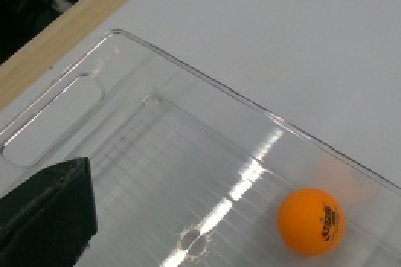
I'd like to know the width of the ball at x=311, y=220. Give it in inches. 1.5in.
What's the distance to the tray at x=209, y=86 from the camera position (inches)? 11.6in.
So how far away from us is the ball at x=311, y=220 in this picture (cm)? 18.2cm.
